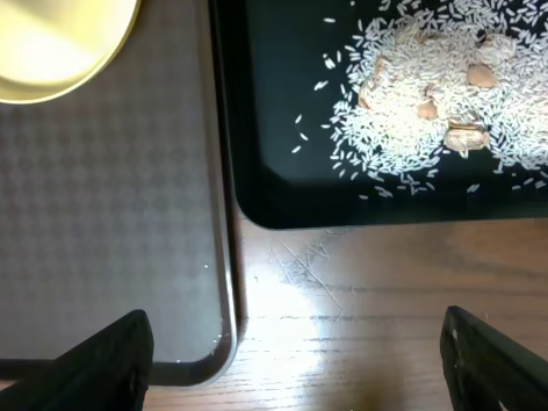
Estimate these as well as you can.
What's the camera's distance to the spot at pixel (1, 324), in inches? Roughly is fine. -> 13 in
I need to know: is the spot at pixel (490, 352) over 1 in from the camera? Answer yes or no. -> yes
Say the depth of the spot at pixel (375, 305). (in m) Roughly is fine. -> 0.27 m
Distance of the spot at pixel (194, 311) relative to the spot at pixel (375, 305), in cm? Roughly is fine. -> 14 cm
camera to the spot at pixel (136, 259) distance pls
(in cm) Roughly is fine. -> 29 cm
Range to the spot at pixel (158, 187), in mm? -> 279 mm
